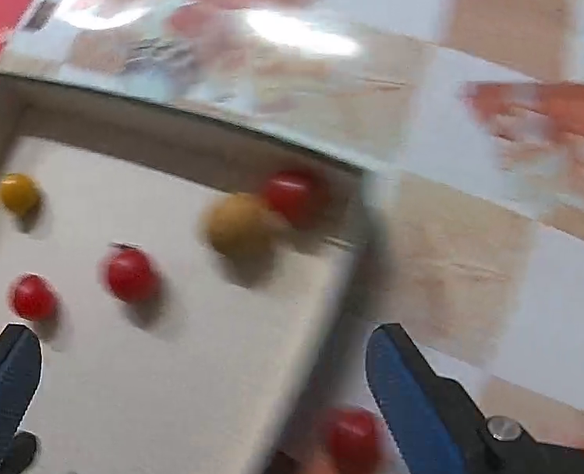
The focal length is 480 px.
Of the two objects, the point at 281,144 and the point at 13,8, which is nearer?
the point at 281,144

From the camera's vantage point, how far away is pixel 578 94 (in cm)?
18.8

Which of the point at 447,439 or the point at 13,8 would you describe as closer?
the point at 447,439

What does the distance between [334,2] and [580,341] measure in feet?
0.635

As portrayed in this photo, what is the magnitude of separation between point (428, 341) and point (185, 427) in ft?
0.342

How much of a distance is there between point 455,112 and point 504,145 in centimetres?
2.6

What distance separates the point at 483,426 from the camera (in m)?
0.080

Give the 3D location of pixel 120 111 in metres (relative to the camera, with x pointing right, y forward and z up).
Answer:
(-0.077, 0.203, 0.058)

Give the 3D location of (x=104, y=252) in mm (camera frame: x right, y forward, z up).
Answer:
(-86, 211, -8)

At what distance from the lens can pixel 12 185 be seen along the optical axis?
0.208 metres

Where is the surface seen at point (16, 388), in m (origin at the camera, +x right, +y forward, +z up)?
(-0.057, 0.087, -0.034)

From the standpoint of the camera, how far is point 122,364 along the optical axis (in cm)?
19.6

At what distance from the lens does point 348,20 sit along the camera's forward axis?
217 mm

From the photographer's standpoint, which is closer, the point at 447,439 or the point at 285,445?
the point at 447,439

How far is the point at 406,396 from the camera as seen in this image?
97 millimetres

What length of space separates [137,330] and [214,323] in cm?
3.5

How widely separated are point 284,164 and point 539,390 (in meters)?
0.140

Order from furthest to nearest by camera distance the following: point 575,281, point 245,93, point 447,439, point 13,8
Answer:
1. point 13,8
2. point 245,93
3. point 575,281
4. point 447,439

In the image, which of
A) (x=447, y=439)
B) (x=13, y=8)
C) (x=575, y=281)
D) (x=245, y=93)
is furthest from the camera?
(x=13, y=8)

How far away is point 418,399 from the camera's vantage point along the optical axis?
0.092 metres

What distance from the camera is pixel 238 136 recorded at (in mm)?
183

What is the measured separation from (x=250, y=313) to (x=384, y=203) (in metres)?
0.071

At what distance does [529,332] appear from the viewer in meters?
0.175
